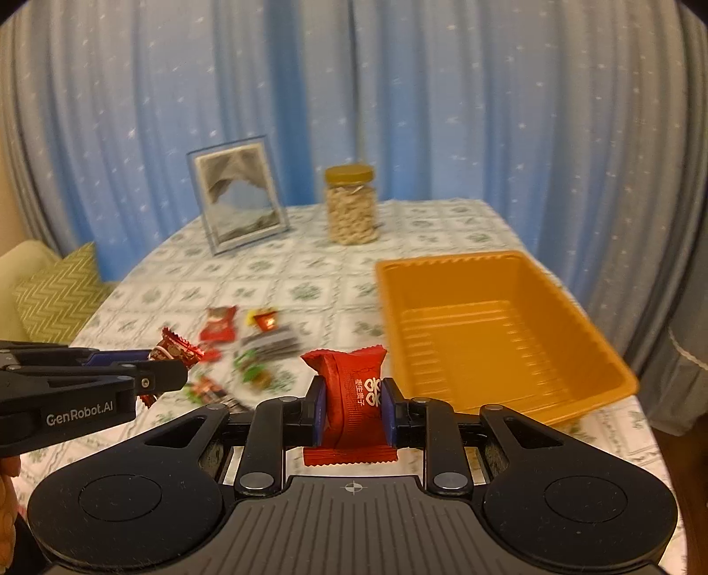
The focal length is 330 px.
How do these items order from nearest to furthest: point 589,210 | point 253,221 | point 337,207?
point 337,207 < point 253,221 < point 589,210

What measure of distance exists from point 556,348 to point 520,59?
2.715 feet

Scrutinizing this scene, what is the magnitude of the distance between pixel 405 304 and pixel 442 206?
0.45 metres

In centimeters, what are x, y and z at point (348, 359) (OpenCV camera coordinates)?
(-0.2, 2.3, 14.2)

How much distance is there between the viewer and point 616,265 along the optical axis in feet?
3.14

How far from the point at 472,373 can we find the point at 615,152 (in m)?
0.98

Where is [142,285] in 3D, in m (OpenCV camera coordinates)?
(-0.420, -0.043, 0.566)

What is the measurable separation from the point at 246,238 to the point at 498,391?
0.54 metres

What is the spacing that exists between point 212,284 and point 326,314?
23.1 cm

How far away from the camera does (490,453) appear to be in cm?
7.3

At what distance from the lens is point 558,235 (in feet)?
2.85

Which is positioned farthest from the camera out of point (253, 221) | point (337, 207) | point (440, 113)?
point (440, 113)

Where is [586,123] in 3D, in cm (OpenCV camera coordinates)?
(63.0, -49.3, 62.6)

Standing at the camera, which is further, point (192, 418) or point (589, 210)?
point (589, 210)

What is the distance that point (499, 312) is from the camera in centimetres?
41.4

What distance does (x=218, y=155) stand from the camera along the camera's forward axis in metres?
0.57

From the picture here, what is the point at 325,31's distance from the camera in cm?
59.0

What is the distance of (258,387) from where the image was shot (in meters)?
0.34

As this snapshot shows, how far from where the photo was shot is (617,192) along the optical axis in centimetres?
80.9

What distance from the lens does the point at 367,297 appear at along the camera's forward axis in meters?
0.47

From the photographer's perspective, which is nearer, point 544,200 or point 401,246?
point 401,246

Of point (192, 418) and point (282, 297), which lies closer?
point (192, 418)

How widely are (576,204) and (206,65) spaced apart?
1116mm
